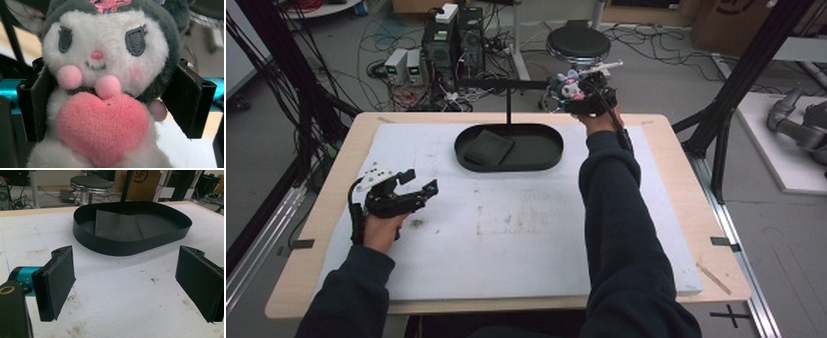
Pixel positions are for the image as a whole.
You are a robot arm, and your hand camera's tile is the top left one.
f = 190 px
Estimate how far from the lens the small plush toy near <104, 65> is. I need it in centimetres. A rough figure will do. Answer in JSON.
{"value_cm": 8}
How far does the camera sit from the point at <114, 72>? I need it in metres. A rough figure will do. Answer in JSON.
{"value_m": 0.08}
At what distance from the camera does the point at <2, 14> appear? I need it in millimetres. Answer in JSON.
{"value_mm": 196}
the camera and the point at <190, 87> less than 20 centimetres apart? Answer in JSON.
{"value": true}
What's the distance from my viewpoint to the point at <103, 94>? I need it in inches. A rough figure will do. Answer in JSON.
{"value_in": 3}
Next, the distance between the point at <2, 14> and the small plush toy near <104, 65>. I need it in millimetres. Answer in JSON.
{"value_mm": 185}
